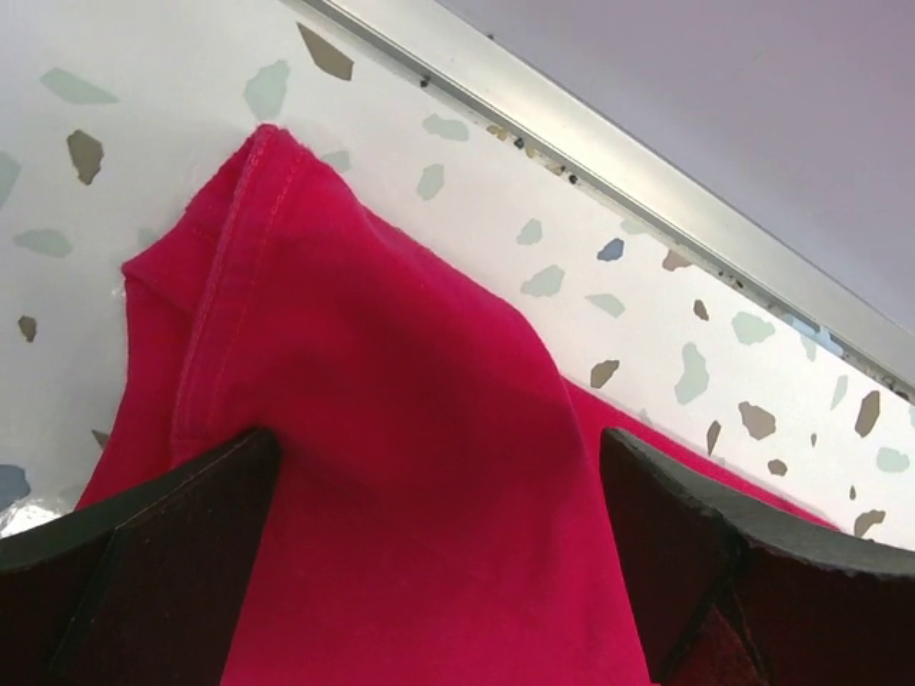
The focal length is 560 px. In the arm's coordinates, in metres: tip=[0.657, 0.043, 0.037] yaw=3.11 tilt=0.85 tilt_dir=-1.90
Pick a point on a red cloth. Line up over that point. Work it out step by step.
Red cloth: at (436, 549)
Spot straight below the gripper: (431, 436)
Gap right in the picture: about 0.002 m
Gap up in the picture: about -0.034 m
Picture right, in the arm's axes = (cos(yaw), sin(yaw)) = (cos(3.11), sin(3.11)) = (-1.000, 0.032)
Picture up, in the arm's axes = (-sin(yaw), cos(yaw)) = (-0.032, -1.000)
Move = gap right * picture right + gap up * picture up = 0.002 * (-1.000, 0.032) + (-0.034) * (-0.032, -1.000) = (-0.001, 0.034) m
Goal = tip + move = (0.657, 0.043) + (-0.001, 0.034) = (0.656, 0.077) m
Length of the move = sqrt((-0.001)^2 + 0.034^2) = 0.034 m
Lined up to begin with (within 0.02 m)? 0.034 >= 0.02, so no
